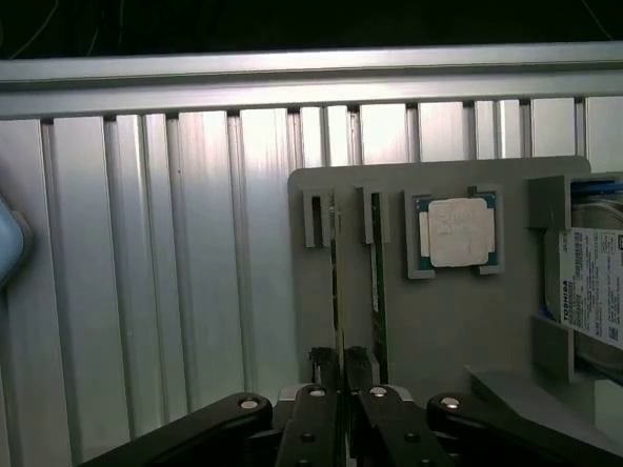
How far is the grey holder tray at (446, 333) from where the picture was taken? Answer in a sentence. The depth at the grey holder tray at (446, 333) is 27.7 cm.
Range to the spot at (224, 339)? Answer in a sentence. From where the picture was taken, the spot at (224, 339) is about 27.8 cm away.
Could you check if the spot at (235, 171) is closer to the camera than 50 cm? yep
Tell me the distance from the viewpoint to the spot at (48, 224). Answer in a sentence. The depth at the spot at (48, 224) is 27.0 cm.
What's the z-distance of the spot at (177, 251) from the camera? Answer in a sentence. The spot at (177, 251) has a depth from the camera of 27.5 cm.
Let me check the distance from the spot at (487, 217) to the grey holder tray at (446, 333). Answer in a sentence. The direct distance between the spot at (487, 217) and the grey holder tray at (446, 333) works out to 8.2 cm.
